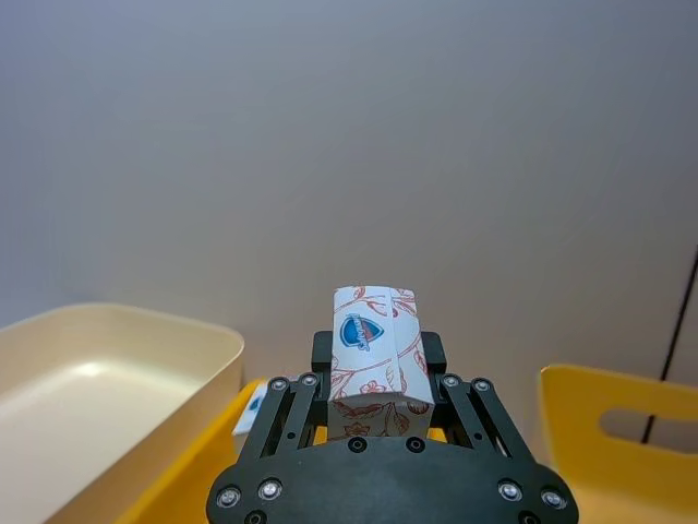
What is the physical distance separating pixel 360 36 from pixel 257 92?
0.354 ft

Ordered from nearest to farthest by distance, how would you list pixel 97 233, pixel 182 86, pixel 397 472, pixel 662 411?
1. pixel 397 472
2. pixel 662 411
3. pixel 182 86
4. pixel 97 233

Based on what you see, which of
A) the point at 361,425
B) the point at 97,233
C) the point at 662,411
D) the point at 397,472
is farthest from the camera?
the point at 97,233

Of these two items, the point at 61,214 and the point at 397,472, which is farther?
the point at 61,214

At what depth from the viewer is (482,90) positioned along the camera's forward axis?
347 mm

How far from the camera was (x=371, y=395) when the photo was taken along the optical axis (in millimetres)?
140

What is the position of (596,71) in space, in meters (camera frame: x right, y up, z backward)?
(0.186, 0.145, -0.322)

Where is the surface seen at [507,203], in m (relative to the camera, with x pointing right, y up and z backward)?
(0.133, 0.050, -0.364)

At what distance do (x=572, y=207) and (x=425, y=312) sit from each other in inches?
6.12

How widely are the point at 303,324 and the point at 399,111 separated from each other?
0.231 metres

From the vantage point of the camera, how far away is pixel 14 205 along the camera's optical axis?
0.532 m

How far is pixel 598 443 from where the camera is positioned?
37.2cm

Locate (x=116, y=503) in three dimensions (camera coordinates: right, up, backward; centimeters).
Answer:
(-15.6, -16.1, -28.2)

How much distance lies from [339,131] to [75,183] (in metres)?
0.328

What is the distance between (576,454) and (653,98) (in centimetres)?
30.1

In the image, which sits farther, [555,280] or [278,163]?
[278,163]

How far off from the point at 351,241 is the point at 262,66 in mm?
182

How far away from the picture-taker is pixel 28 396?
0.456 meters

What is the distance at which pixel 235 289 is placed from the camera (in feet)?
1.527

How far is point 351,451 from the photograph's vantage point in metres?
0.117

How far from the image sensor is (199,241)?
1.520 feet

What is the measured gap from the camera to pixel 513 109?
0.345 m

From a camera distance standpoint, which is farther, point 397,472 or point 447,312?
point 447,312
